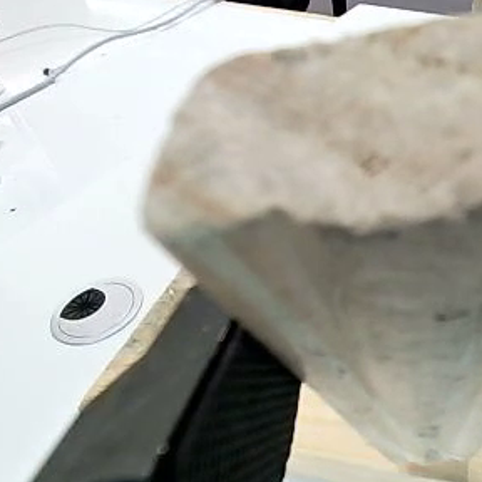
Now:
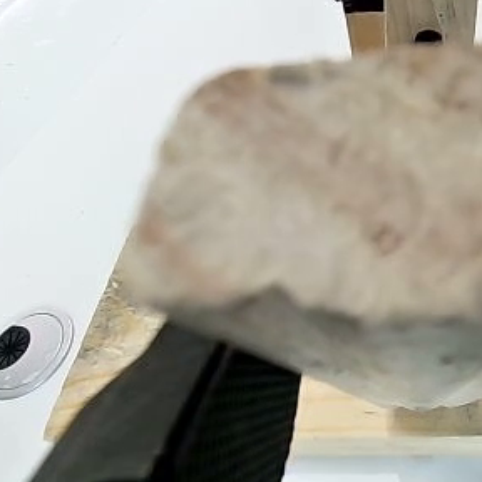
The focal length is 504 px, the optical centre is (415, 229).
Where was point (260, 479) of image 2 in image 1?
on the gripper
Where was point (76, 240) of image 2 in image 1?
hidden
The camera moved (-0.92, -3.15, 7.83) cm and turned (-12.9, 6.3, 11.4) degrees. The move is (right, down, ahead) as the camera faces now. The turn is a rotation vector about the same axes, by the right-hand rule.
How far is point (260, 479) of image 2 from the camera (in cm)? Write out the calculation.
Same point in image 1: it moves with the camera, so can't triangulate
Depth by eye ≈ 7.4 cm
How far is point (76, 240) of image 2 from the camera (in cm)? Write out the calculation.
Same point in image 1: hidden, so can't triangulate
Depth by eye ≈ 30.3 cm
